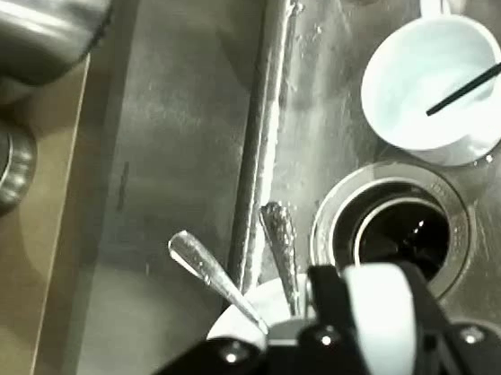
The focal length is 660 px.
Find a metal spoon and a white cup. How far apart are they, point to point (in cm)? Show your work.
Metal spoon: at (190, 253), depth ≈ 45.2 cm
White cup: at (429, 57), depth ≈ 42.4 cm
Gap in the image plane ≈ 20.1 cm
Depth gap = 45.2 - 42.4 = 2.8 cm
Total distance = √(gap in the image plane² + depth gap²) = √(20.1² + 2.8²) = 20.3 cm
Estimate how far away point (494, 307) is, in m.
0.434
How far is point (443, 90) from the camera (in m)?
0.413
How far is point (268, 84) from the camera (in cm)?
54.8
